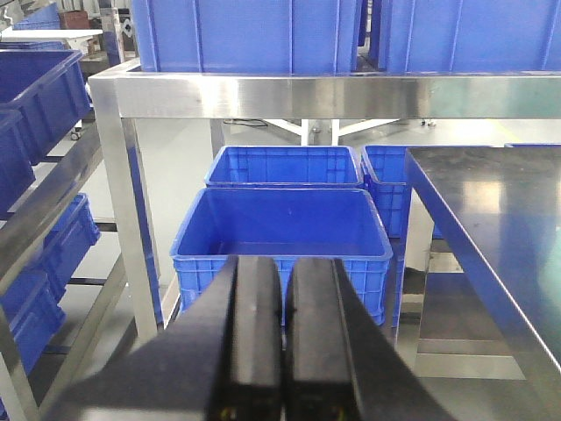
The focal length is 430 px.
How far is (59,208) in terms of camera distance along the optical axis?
3.050 feet

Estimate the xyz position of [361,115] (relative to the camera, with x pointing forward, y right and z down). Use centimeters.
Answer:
(61.4, 12.8, -10.6)

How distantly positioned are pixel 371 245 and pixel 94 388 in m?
0.916

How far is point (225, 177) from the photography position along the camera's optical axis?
4.303ft

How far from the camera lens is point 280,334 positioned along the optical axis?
0.289 ft

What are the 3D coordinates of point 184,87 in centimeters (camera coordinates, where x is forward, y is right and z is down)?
(59.9, -11.9, -14.2)

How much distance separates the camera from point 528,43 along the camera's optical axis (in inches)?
24.60

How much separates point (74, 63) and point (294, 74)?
793 millimetres

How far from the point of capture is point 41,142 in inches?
40.79

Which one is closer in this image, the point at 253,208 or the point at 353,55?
the point at 353,55

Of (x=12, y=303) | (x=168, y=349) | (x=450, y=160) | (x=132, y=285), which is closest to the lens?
(x=168, y=349)

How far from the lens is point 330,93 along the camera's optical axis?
1.968ft

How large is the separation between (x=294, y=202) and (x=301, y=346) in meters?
0.993

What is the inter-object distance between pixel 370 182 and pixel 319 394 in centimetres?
107.1

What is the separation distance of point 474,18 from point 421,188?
10.34 inches

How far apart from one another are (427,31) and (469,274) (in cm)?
37.4

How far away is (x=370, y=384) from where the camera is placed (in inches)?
2.68

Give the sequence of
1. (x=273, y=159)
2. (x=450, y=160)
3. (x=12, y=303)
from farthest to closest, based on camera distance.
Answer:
(x=273, y=159)
(x=12, y=303)
(x=450, y=160)

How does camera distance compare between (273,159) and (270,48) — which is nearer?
(270,48)

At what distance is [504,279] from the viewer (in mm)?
354

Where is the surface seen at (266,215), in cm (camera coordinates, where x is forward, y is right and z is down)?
(108.3, -1.2, 6.3)

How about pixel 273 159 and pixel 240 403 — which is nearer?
pixel 240 403

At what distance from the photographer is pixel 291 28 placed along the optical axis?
1.989 ft
